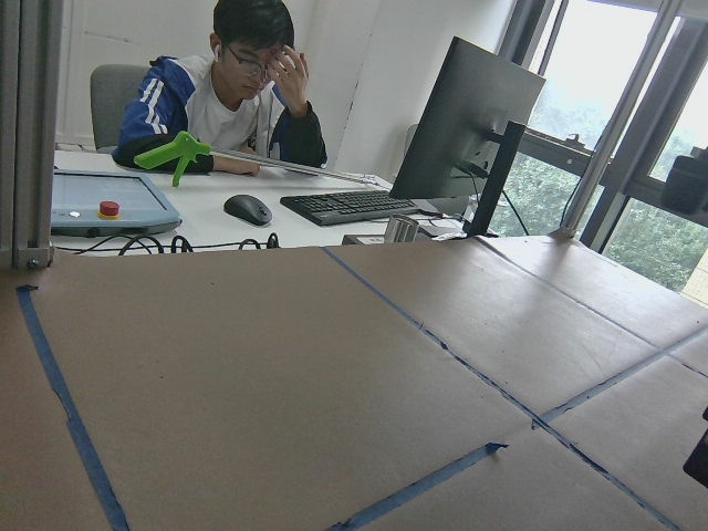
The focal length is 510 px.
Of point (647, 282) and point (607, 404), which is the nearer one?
point (607, 404)

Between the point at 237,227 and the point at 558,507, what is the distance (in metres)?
0.770

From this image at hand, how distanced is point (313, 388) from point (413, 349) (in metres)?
0.159

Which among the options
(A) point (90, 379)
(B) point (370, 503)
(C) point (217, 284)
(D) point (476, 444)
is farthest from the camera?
(C) point (217, 284)

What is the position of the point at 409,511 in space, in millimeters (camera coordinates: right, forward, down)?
(41, 379, 179)

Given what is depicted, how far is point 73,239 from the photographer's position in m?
0.794

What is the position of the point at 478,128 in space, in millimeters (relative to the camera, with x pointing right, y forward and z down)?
(270, 1124, -305)

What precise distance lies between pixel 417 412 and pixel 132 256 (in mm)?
368

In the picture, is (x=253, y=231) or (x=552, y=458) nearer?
(x=552, y=458)

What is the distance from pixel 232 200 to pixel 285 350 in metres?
0.626

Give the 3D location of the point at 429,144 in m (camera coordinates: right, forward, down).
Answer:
(0.149, 1.018, -0.246)

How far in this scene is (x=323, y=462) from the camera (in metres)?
0.398

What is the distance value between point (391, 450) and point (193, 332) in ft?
0.721

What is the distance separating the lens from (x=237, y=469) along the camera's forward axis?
1.210ft

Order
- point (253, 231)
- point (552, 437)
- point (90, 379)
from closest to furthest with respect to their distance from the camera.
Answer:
point (90, 379)
point (552, 437)
point (253, 231)

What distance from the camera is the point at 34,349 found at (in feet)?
1.375

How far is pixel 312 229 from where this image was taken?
1.125 m

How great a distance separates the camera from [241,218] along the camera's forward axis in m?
1.067

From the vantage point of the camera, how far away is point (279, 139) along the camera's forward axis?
1.433m

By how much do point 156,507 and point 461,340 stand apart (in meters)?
0.419

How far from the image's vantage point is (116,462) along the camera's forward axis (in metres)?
0.345

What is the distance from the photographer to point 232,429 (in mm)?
402

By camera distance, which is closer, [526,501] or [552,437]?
[526,501]
